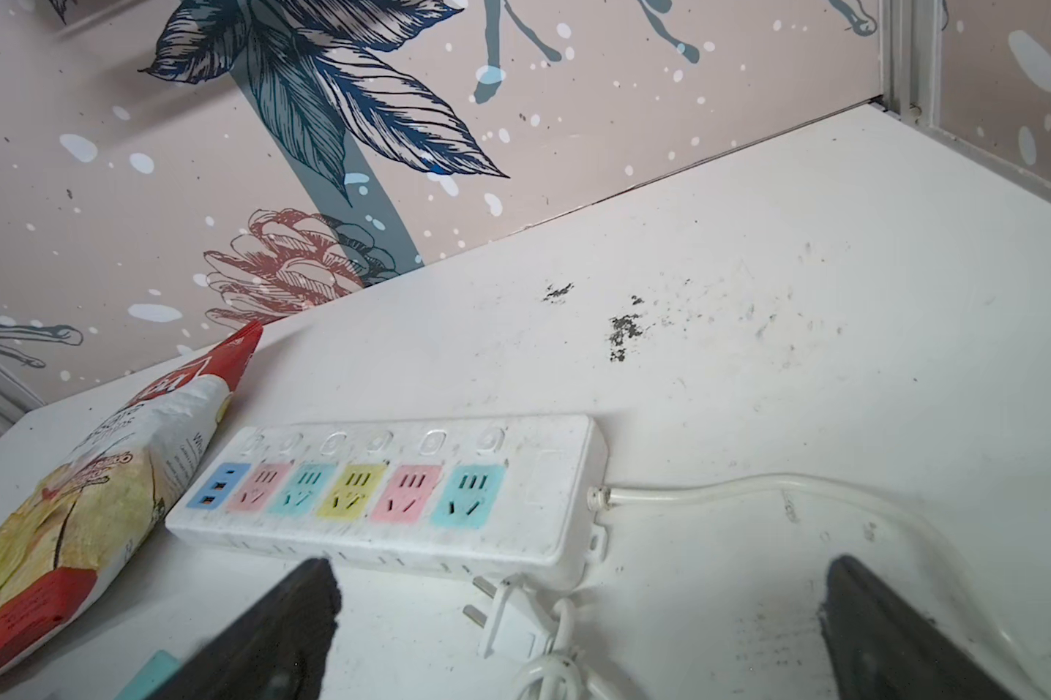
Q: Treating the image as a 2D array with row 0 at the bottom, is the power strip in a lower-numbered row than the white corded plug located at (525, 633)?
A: no
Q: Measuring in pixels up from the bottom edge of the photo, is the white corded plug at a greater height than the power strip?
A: no
